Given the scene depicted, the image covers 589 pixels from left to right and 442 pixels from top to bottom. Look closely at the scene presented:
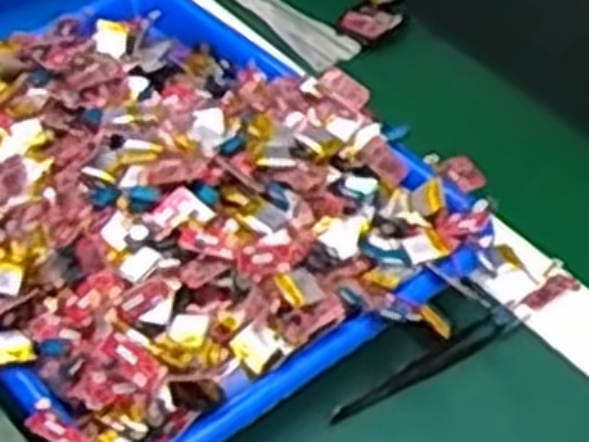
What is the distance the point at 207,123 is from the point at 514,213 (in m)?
0.231

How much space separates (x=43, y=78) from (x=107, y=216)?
13.2 centimetres

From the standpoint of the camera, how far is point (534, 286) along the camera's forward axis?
2.028 ft

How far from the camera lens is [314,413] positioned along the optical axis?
1.836 ft

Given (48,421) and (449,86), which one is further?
(449,86)

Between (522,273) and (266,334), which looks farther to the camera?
(522,273)

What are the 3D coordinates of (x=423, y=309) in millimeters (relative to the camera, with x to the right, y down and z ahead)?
(62, 43, 569)

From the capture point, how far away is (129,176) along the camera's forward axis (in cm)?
59.0

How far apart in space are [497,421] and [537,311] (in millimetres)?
62

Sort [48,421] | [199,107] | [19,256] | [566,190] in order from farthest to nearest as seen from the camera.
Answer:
[566,190]
[199,107]
[19,256]
[48,421]

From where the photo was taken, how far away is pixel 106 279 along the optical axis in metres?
0.548

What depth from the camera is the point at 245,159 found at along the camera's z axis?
0.608 meters

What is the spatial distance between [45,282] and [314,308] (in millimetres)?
130

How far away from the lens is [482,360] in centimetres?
58.1

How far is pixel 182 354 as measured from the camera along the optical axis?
0.526 m

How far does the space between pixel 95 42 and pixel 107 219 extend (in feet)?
0.609

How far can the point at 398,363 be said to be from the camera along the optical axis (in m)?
0.571

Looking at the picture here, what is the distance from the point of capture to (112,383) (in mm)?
521

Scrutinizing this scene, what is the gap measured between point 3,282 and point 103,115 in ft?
0.364

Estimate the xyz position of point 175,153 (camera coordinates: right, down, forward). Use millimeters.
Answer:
(-60, -34, 600)

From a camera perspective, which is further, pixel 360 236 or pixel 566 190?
pixel 566 190

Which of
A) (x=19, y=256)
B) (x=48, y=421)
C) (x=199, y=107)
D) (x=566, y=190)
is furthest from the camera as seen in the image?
(x=566, y=190)

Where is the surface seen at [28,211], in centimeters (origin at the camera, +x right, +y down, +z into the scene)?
(-13.3, -0.5, 59.1)
